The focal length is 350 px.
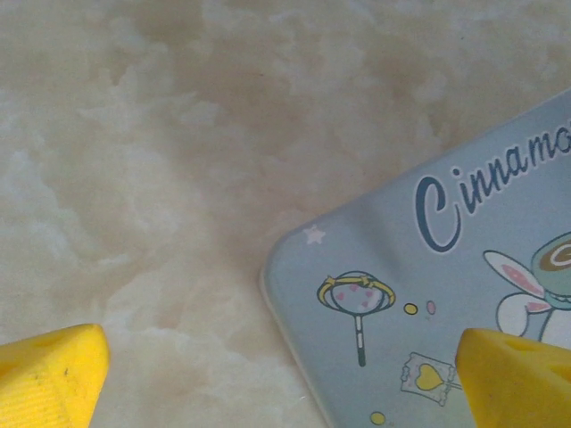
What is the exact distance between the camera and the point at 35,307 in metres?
0.156

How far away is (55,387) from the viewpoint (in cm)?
7.4

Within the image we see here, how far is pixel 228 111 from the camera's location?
0.187 meters

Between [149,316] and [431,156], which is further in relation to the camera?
[431,156]

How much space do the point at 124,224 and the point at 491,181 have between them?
0.154 m

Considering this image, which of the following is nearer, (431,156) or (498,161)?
(498,161)

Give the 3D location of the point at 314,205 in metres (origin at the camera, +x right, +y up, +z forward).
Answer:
(0.018, 0.006, 0.182)

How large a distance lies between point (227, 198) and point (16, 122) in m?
0.111

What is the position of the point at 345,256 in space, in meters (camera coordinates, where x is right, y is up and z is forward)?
(0.019, -0.011, 0.101)

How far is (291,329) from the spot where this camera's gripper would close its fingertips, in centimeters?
0.5

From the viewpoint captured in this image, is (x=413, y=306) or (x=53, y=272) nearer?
(x=413, y=306)

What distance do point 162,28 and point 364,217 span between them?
0.535ft

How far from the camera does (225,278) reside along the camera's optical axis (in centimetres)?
16.9

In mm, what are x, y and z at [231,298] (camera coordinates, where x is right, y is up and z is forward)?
(-23, -39, 167)

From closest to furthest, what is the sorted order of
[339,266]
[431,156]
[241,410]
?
[339,266] < [241,410] < [431,156]

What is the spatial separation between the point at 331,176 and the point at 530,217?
0.309 ft

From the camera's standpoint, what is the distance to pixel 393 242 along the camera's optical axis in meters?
0.104

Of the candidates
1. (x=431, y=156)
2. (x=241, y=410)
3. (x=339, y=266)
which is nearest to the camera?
(x=339, y=266)

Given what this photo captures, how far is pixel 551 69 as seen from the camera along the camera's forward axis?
0.219 meters

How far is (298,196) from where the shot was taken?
18.2 cm

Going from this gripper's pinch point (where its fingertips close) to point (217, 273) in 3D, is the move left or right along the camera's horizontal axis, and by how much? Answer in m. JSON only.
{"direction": "left", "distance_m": 0.031}

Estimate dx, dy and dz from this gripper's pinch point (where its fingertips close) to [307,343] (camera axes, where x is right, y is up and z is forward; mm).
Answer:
(7, 0, 1)

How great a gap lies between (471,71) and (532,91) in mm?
40

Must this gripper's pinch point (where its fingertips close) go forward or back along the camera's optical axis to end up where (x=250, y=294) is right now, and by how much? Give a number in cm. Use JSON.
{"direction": "forward", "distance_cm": 7.5}

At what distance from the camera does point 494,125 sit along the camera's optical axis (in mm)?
205

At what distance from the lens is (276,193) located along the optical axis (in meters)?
0.180

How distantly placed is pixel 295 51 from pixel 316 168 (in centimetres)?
7.1
